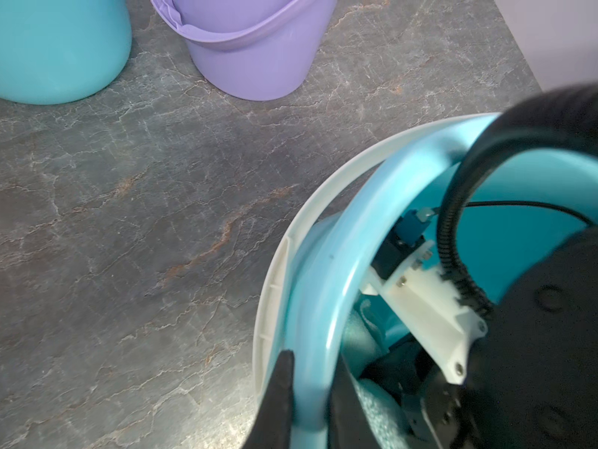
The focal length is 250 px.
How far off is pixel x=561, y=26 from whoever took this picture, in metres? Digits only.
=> 0.434
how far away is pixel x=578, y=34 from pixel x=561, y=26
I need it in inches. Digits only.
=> 1.2
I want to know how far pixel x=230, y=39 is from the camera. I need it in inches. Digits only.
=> 8.2
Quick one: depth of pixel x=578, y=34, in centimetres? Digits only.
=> 42.3
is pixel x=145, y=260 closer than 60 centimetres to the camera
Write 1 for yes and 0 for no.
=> 1
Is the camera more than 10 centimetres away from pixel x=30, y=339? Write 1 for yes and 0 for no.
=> 1
